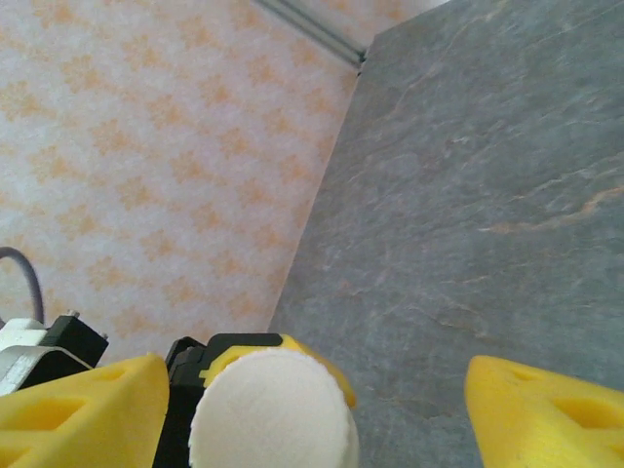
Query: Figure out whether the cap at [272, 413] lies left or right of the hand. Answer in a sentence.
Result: Compared with the jaws, the cap at [272, 413] is off to the left.
